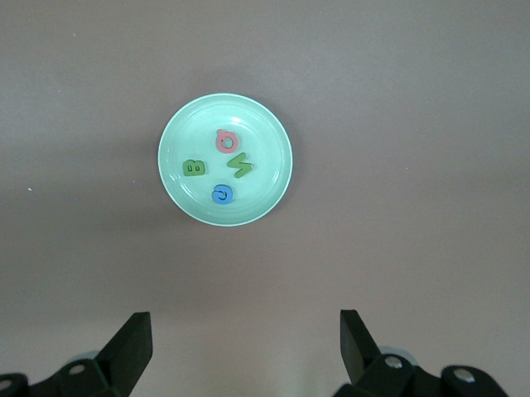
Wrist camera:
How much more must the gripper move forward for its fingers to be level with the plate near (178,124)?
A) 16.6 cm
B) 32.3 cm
B)
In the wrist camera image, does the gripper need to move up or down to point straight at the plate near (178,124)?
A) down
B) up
B)
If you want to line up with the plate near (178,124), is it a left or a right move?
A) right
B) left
B)
